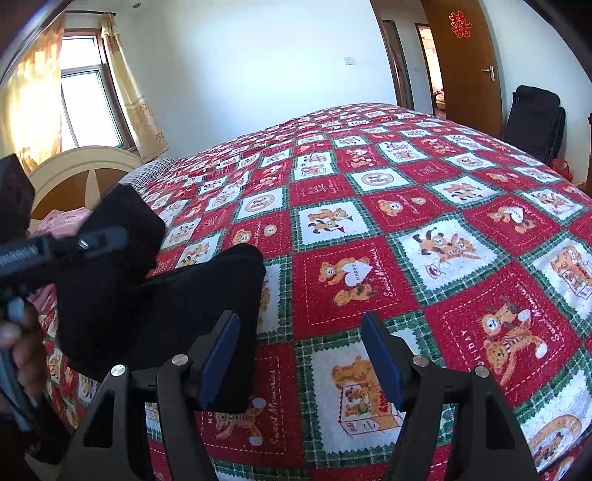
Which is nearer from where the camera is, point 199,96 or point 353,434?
point 353,434

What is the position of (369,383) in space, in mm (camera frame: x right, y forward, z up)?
(44, 119, -79)

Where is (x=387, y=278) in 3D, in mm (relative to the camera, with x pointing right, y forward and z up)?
(72, 175, -19)

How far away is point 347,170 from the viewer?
0.382m

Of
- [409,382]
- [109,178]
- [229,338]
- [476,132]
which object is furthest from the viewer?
[109,178]

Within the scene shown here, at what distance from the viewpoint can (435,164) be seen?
1.053 feet

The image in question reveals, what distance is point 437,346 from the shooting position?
0.115 metres

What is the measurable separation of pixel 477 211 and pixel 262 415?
10.98 inches

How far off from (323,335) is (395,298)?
0.060m

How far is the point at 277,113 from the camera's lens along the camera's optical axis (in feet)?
6.467

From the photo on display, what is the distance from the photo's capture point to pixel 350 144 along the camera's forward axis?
496 millimetres

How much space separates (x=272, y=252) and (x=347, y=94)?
2340 mm

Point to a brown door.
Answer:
[466,63]

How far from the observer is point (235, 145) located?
95.1 centimetres

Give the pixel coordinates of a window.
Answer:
(84, 103)

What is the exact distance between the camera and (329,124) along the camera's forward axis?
2.585ft

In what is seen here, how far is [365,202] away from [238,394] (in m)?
0.252

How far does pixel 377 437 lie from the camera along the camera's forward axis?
0.091 metres

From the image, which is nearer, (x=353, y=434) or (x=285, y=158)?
(x=353, y=434)
